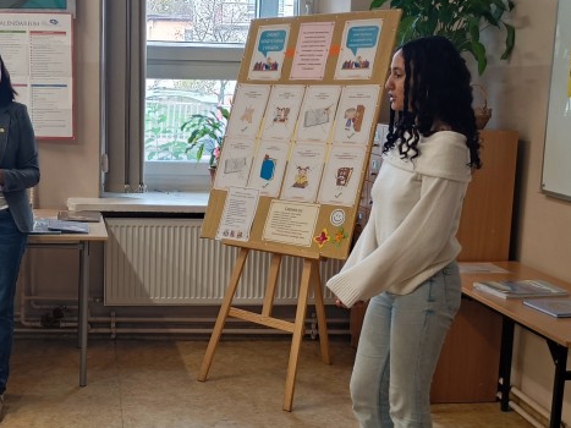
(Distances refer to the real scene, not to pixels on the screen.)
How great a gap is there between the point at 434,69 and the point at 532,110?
4.51ft

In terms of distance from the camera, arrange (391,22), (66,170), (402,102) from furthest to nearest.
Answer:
(66,170)
(391,22)
(402,102)

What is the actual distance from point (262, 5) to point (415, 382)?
2.88 metres

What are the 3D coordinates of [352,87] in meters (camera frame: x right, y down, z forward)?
(0.28, -0.53, 3.58)

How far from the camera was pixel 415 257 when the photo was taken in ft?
7.95

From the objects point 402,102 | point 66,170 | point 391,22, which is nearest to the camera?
point 402,102

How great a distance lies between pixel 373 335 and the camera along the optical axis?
8.42ft

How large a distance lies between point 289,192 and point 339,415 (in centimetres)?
97

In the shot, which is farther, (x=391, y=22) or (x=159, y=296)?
(x=159, y=296)

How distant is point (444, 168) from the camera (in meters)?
2.42

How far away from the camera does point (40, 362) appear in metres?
3.97

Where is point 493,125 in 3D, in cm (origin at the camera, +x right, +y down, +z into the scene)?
(96, -42, 408)

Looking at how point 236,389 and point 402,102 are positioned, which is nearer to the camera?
point 402,102

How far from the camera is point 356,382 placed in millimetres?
2616

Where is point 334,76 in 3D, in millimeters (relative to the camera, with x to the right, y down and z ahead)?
(204, -592, 3642)

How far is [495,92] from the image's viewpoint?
13.3ft

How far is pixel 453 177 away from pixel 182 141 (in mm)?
2564

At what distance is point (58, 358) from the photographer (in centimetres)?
404

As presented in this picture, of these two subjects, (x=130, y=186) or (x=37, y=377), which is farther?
(x=130, y=186)

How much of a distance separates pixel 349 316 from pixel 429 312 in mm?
2182

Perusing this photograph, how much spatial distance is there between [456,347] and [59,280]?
2.04 meters

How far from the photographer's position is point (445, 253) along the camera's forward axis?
8.16 feet

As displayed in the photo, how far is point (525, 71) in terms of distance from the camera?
149 inches
